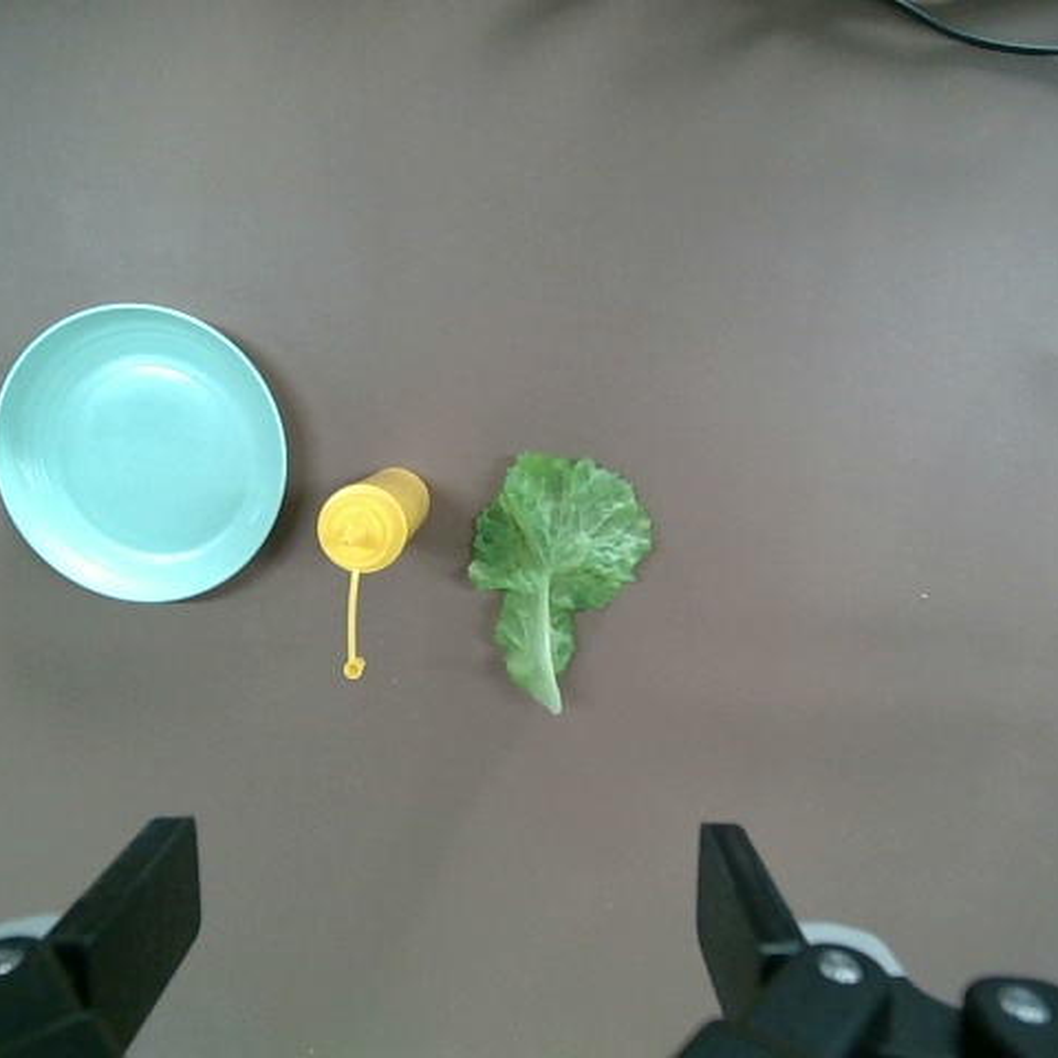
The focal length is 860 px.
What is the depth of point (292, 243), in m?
0.568
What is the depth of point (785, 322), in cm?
57.0
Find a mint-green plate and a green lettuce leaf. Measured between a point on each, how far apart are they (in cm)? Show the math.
Mint-green plate: pixel (139, 448), depth ≈ 58.9 cm
Green lettuce leaf: pixel (560, 552), depth ≈ 57.6 cm
Gap across the image ≈ 29.9 cm
Depth gap = 58.9 − 57.6 = 1.3 cm
Straight-line distance = √(gap across the image² + depth gap²) = √(29.9² + 1.3²) = 29.9 cm
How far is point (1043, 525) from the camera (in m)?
0.589
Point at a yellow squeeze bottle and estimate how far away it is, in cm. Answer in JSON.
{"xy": [373, 523], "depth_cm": 44.7}
